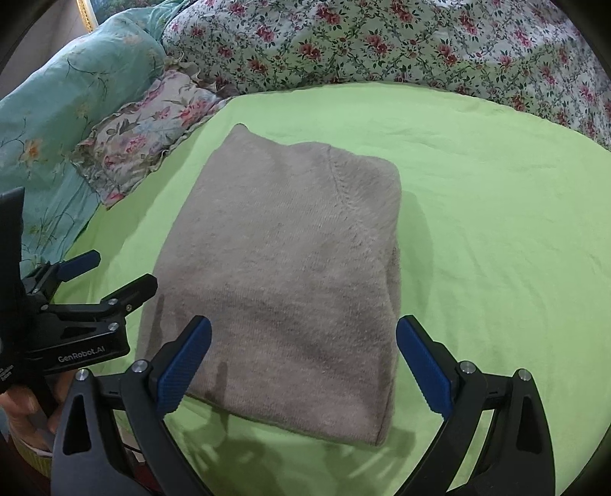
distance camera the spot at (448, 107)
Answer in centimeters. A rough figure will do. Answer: 31
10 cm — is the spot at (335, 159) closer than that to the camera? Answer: No.
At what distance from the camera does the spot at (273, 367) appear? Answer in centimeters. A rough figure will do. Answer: 15
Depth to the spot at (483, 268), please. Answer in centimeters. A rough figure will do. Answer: 18
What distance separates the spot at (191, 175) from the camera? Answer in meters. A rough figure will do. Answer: 0.39
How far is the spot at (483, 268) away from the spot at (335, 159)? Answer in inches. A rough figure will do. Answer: 7
